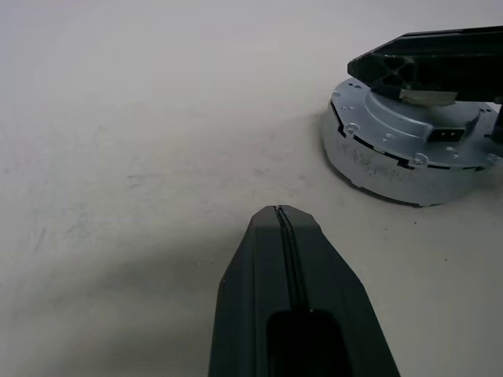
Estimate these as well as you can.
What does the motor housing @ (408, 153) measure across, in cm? 4.9 cm
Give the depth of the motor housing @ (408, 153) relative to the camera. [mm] 144 mm
